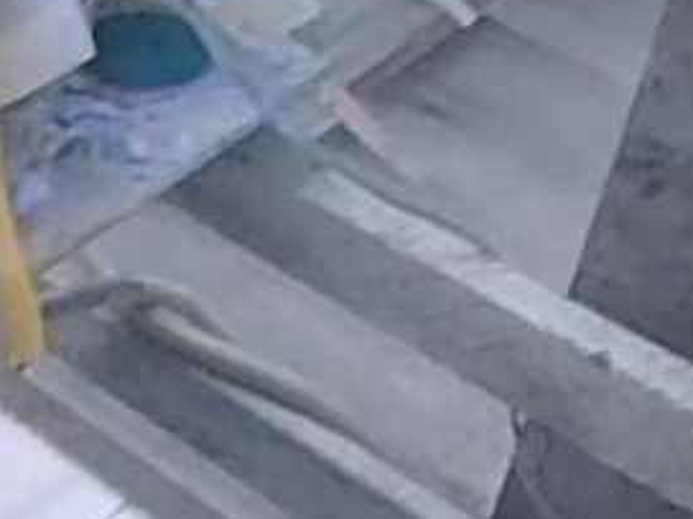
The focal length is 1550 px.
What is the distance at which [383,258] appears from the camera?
53.43 inches

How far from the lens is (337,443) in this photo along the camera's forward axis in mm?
1587

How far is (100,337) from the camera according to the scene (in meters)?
1.738

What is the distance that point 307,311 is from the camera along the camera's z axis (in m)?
1.899

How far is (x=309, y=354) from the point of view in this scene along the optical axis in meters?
1.861

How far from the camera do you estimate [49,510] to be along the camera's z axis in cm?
71.2

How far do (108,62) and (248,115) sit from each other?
0.377 ft

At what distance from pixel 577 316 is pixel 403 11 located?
34.58 inches

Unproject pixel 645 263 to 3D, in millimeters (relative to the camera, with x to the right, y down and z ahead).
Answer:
(282, 4, 1499)

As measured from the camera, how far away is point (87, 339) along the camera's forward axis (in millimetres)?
1743

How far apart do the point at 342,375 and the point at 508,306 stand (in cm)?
56.7

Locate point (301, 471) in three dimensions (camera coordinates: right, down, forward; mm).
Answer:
(-47, 224, 1628)

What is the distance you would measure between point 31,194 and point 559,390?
0.573 meters

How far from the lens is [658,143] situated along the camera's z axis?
1422 millimetres

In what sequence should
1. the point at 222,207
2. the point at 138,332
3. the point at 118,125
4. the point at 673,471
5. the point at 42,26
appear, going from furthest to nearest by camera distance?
1. the point at 138,332
2. the point at 222,207
3. the point at 673,471
4. the point at 118,125
5. the point at 42,26

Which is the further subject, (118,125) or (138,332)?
(138,332)

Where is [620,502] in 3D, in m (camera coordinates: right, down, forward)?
(0.280, 0.250, 1.623)

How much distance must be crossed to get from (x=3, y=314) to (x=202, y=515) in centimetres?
98.2

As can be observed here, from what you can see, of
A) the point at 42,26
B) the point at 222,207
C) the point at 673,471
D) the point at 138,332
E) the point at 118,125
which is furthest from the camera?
the point at 138,332

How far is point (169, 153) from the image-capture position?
1010 millimetres

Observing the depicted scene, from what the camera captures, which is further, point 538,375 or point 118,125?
point 538,375

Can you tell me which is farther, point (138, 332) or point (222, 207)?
point (138, 332)

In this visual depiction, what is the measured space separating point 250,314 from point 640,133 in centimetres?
62.1
